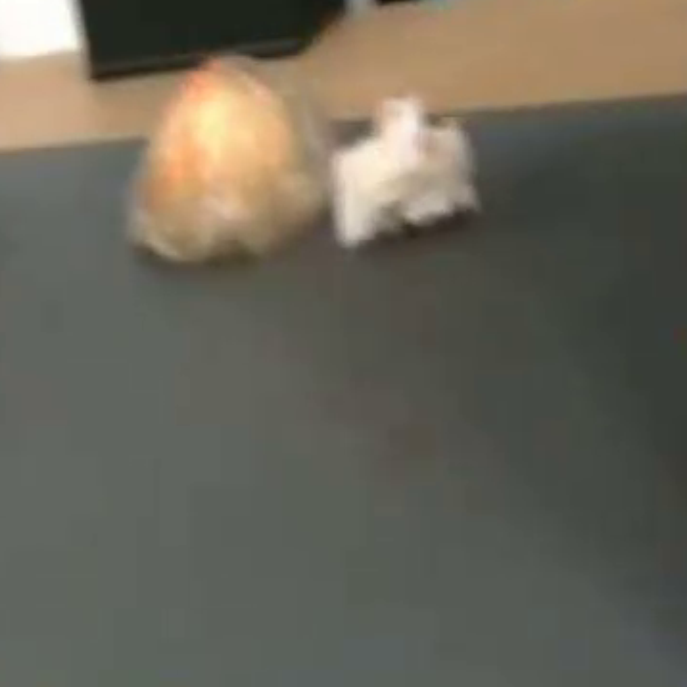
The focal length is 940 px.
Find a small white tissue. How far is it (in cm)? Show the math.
Pixel: (402, 177)
Edge pixels: (335, 184), (469, 144)
Apparent size = √((469 - 335)² + (184 - 144)²) = 140 px
Actual size ≈ 6.0 cm
Distance = focal length × actual size / apparent size = 940 × 6.0 / 140 = 40.3 cm
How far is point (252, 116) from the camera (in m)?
0.426
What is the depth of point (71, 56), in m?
0.933
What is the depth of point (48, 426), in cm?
36.4
